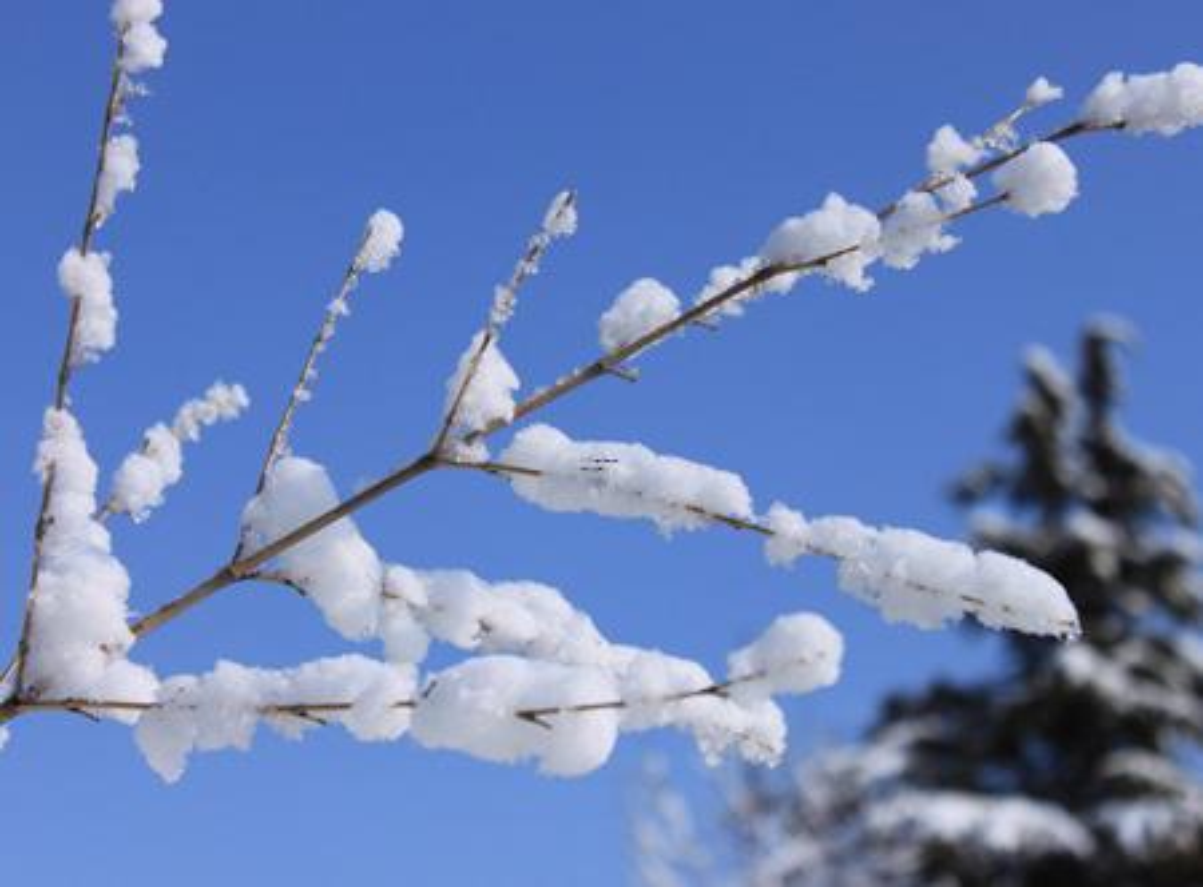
point column 362, row 682 → point column 511, row 744 length (cm):
3.3
the frosted shrub branch at pixel column 335, row 311 distance from viewpoint (cm):
43.7
3D dist the frosted shrub branch at pixel column 335, row 311 to the thin twig at pixel column 533, row 404 (cm):
6.0
the thin twig at pixel column 533, row 404 depth estimate (cm):
39.8
real distance point column 68, row 655 to point column 471, row 720 (cm):
8.2
